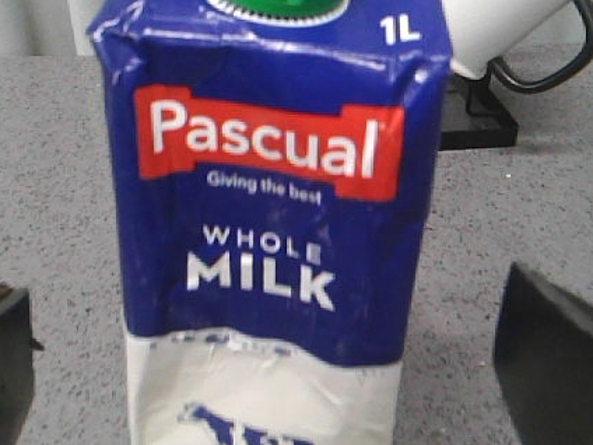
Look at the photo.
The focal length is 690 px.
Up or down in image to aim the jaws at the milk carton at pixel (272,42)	Up
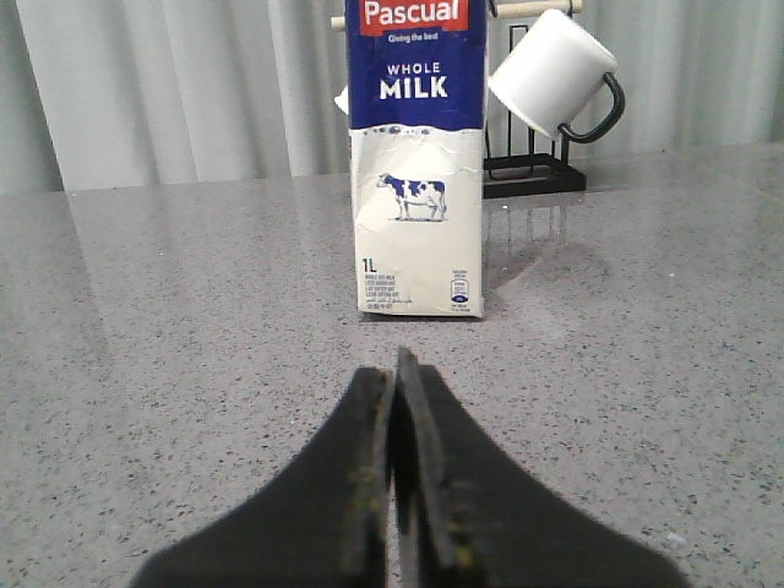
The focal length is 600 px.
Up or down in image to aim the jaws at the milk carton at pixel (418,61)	Up
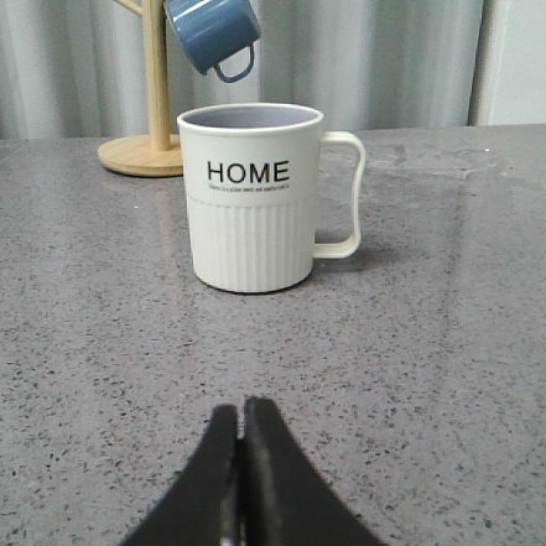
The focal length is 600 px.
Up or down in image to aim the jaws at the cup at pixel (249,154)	Up
